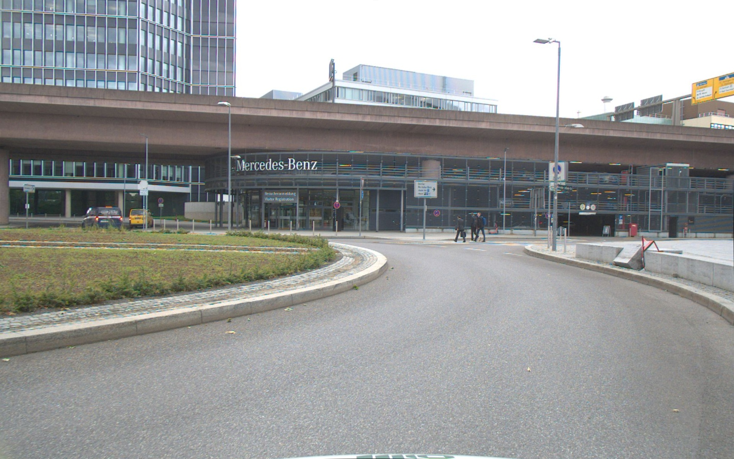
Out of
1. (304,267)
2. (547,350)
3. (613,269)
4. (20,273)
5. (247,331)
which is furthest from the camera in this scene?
(613,269)

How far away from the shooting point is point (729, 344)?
7970mm

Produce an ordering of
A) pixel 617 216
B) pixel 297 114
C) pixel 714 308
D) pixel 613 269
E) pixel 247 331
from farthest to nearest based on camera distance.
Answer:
pixel 617 216, pixel 297 114, pixel 613 269, pixel 714 308, pixel 247 331

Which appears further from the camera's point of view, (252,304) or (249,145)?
(249,145)

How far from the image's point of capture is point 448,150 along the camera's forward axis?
6644 cm

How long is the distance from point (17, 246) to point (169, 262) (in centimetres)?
489

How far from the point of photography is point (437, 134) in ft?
217

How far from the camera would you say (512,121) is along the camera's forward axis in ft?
209

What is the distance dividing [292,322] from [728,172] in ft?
282

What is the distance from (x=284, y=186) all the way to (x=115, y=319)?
2043 inches

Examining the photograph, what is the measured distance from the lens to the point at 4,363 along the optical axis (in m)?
5.95

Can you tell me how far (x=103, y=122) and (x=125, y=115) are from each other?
9.04ft

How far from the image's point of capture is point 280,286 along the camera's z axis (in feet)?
37.1

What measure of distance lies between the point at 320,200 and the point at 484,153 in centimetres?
2197

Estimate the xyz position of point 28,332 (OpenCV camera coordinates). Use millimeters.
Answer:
(-3841, 1137, 6879)

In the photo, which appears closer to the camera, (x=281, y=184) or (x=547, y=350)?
(x=547, y=350)

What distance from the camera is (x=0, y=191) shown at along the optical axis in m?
61.4

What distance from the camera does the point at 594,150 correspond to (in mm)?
70871

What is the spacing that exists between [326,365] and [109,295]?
406 cm

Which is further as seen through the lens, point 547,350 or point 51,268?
point 51,268

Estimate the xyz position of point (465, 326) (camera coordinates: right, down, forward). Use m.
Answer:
(1.32, 1.35, 8.75)

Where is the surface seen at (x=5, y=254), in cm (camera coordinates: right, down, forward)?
(-758, 57, 1270)

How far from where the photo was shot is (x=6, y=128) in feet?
187
